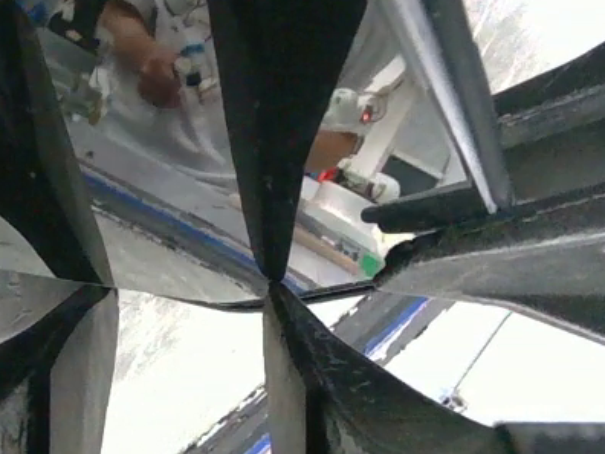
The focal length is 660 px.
Estimate the distance between the camera and the point at 518,179.
=> Approximately 0.132 meters
Report the depth value at the point at 246,326.
=> Approximately 0.224 meters
what depth is the point at 141,20 at
=> Approximately 0.098 meters
Report the depth value at the point at 115,8.
=> Approximately 0.093 meters
Determine whether the point at 213,334 or the point at 153,26 is closer to the camera.
=> The point at 153,26
How far is the point at 210,390 from me, looking through this camera?
=> Approximately 0.236 meters
How long would a straight line from the point at 115,8 to the point at 153,26 be?
=> Approximately 0.009 meters
Estimate the real-world distance between the point at 246,326 and the point at 518,179.
=> Approximately 0.118 meters
